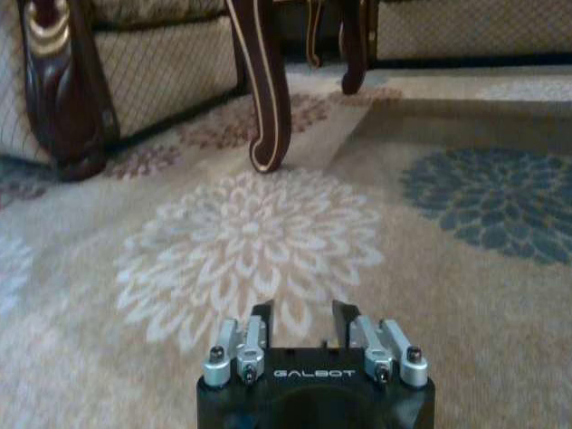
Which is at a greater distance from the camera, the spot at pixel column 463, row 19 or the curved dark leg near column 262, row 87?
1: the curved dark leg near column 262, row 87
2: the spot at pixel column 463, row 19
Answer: 2
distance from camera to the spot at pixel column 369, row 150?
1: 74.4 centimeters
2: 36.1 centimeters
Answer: 1
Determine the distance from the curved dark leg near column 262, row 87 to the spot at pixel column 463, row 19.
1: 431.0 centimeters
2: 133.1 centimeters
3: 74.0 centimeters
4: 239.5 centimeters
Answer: 2
